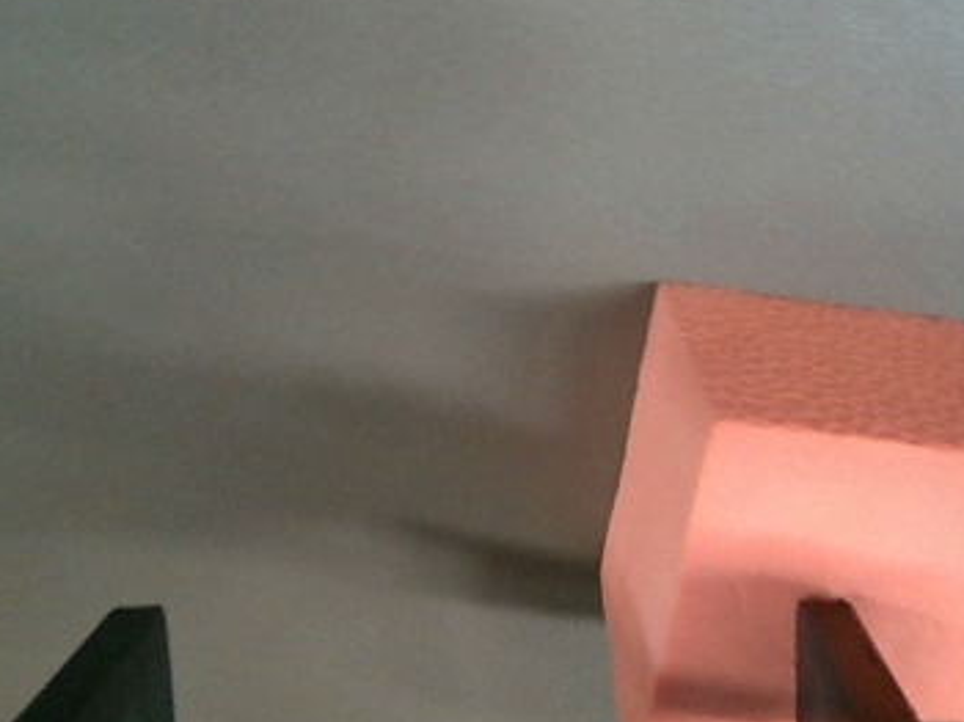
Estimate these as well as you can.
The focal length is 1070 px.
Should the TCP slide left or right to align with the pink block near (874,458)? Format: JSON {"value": "right"}
